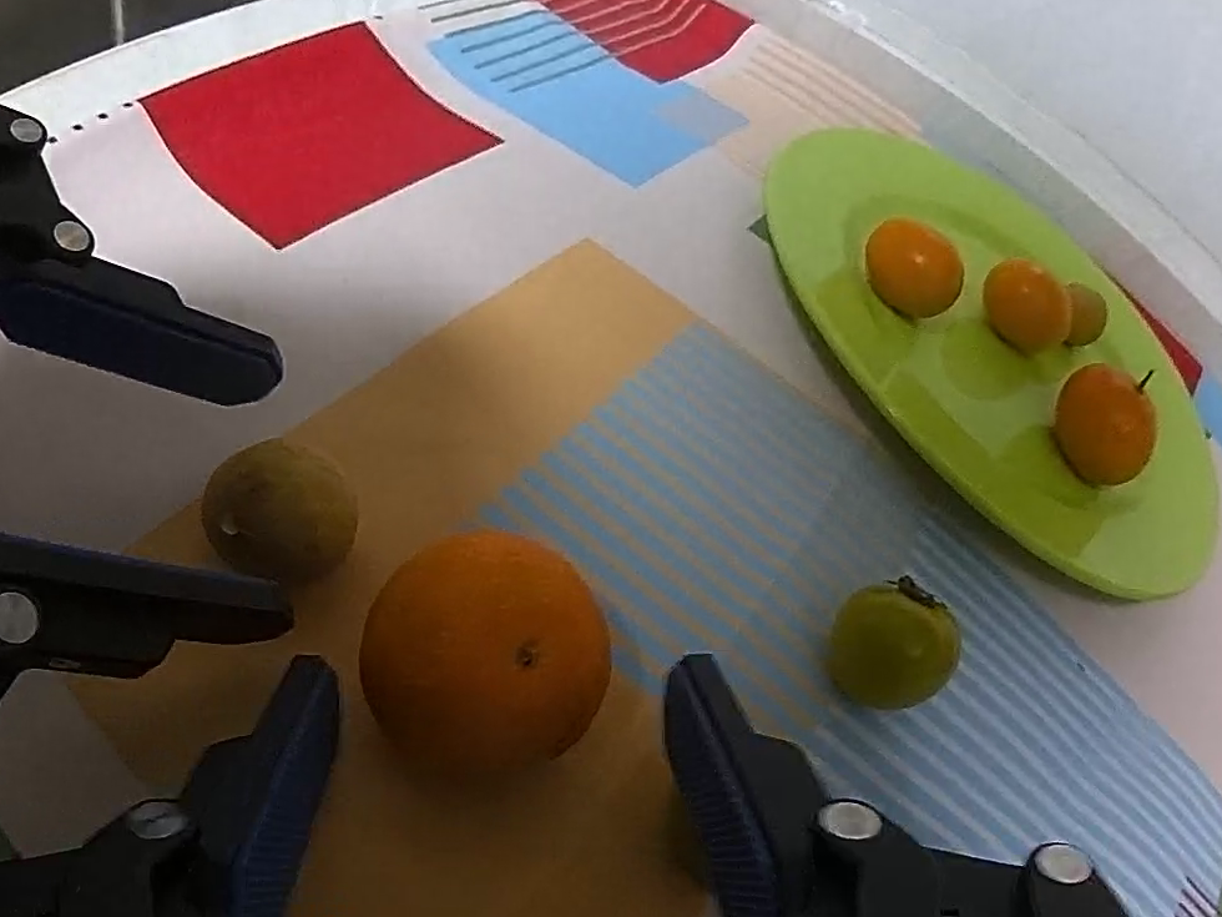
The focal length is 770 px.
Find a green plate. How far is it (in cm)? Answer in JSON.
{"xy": [971, 403], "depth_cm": 21.3}
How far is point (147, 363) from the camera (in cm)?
12.9
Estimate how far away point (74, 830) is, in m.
0.108
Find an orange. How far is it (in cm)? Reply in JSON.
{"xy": [486, 656], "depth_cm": 11.0}
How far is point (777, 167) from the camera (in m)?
0.237
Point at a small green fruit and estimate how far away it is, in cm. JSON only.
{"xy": [895, 640], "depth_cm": 13.8}
